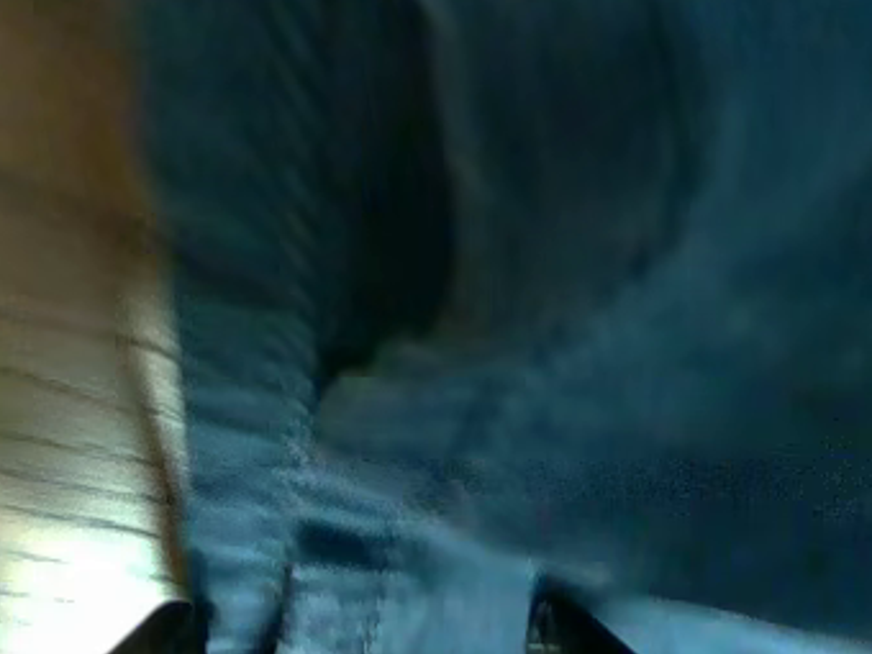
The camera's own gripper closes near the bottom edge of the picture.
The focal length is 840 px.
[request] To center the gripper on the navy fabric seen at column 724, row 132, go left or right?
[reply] right
